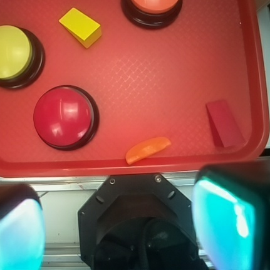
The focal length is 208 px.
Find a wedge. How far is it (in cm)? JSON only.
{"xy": [81, 27], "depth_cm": 28.5}
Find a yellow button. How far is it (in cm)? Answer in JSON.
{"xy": [6, 52], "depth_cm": 26.5}
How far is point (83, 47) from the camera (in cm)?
29.9
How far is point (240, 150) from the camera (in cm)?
28.9
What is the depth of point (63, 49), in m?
0.299
